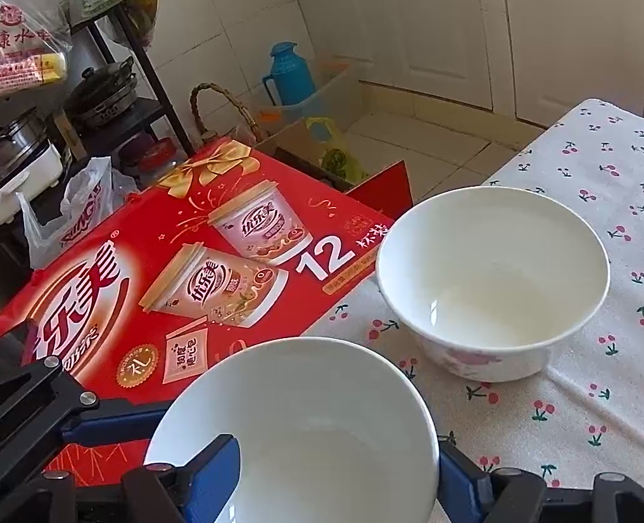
camera to the point at [508, 61] distance pls
(in centimetres) -> 111.6
camera to the point at [428, 116] distance pls
(in centimetres) -> 149.8
camera to the point at [94, 4] distance pls
(in centimetres) -> 84.6
camera to the point at [500, 52] distance pls
(in centimetres) -> 111.6
camera to the point at [245, 291] distance pls
(in centimetres) -> 35.7
camera to the point at [106, 309] distance pls
(in centimetres) -> 40.2
